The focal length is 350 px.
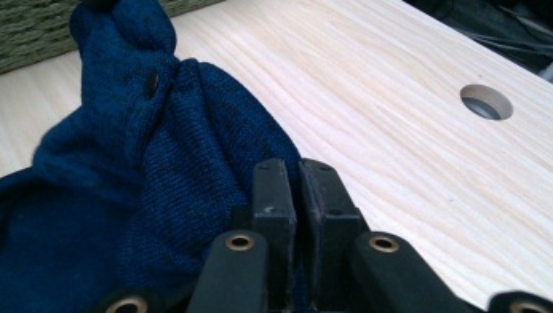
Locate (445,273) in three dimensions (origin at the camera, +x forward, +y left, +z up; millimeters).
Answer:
(235, -112, -78)

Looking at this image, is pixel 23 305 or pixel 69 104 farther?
pixel 69 104

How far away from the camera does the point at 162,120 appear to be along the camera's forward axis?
114 mm

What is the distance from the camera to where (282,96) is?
0.32m

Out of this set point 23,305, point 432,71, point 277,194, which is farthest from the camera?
point 432,71

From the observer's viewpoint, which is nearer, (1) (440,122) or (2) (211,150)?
(2) (211,150)

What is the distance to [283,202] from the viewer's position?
0.248 ft

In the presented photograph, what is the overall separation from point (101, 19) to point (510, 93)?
375 mm

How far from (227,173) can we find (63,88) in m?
0.28

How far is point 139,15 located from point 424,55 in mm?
329

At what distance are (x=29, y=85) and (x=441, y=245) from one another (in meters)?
0.37

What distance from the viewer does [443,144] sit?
30.6 centimetres

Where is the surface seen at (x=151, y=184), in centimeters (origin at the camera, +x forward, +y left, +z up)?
(10.0, 3.7, -0.8)

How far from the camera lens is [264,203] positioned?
2.93 inches

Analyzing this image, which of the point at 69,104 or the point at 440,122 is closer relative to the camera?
the point at 69,104

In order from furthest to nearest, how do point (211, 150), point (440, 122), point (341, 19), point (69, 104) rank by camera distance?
point (341, 19) > point (440, 122) > point (69, 104) > point (211, 150)

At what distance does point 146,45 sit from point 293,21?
0.29 metres

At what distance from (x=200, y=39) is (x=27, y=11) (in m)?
0.15

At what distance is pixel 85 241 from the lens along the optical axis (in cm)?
21.2

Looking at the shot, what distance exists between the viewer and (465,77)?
36.8 cm

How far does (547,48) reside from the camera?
1.59 metres

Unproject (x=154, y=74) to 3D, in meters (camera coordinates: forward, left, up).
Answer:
(0.121, 0.043, 0.029)

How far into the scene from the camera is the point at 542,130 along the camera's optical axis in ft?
1.09
